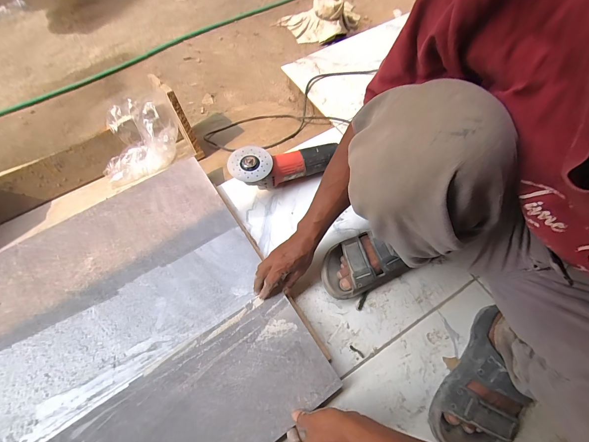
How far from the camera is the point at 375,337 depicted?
0.533 m

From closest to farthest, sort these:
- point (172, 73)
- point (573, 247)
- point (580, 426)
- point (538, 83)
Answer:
point (538, 83) → point (573, 247) → point (580, 426) → point (172, 73)

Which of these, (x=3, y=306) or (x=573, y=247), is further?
(x=3, y=306)

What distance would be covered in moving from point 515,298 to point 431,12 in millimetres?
357

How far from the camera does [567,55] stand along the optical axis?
18.1 cm

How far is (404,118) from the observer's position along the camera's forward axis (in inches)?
8.19

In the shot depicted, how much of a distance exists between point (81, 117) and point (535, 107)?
4.859 feet

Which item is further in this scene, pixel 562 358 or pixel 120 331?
pixel 120 331

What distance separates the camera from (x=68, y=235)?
1.990 feet

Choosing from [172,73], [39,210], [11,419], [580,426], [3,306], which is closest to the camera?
[580,426]

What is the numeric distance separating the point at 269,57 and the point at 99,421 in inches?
54.48

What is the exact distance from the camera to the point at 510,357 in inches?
16.47

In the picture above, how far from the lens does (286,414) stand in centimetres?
45.0

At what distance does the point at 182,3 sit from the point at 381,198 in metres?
1.923

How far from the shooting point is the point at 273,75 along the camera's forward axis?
1.253 m

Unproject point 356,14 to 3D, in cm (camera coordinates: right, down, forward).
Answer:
(33.5, -111.6, 149.7)

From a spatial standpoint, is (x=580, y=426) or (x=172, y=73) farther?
(x=172, y=73)

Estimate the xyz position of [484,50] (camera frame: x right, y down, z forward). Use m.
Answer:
(0.146, -0.131, 0.212)

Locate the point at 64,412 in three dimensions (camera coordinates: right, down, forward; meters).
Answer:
(-0.382, 0.319, 0.462)

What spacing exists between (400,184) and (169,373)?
1.611 ft

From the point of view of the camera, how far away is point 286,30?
1.399m

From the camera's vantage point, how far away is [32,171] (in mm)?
747

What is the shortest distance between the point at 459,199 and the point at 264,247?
0.457 m
